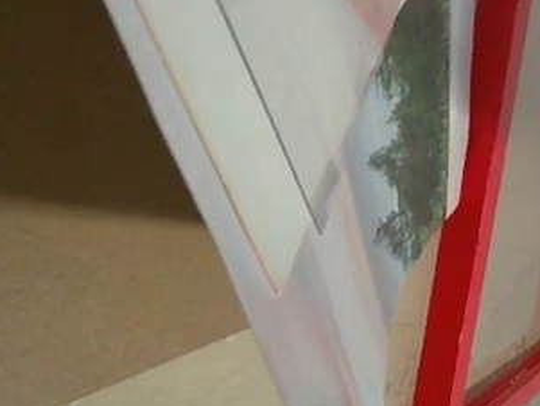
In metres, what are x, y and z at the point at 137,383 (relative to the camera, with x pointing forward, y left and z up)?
(0.187, 0.035, -0.048)

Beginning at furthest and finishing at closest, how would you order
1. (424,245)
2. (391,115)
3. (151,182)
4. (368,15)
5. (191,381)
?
1. (424,245)
2. (391,115)
3. (368,15)
4. (191,381)
5. (151,182)

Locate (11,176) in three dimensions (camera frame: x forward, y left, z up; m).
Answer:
(0.146, 0.051, 0.005)

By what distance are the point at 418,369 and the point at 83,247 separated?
23.9 centimetres

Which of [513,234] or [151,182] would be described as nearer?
[151,182]

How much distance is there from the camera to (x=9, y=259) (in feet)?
0.485

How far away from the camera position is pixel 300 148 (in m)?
0.215

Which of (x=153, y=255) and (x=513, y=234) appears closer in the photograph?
(x=153, y=255)

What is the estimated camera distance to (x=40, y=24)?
14.6cm

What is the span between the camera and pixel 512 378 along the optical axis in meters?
0.497

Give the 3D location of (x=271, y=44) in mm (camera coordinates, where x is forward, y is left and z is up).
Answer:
(196, -1, 43)

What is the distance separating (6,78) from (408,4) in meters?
0.173

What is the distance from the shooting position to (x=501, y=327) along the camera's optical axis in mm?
464

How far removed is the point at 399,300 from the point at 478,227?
0.059 metres

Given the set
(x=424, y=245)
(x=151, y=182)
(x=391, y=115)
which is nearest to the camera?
(x=151, y=182)

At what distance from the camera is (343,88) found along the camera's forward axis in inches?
9.30

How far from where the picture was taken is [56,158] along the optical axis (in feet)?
0.504

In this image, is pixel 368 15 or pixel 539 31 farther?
pixel 539 31

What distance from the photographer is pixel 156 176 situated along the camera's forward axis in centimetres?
17.8

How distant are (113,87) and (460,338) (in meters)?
0.242

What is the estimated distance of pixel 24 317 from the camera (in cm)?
15.2

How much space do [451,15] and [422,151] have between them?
6.2 centimetres

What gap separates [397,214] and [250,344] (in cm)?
9.6
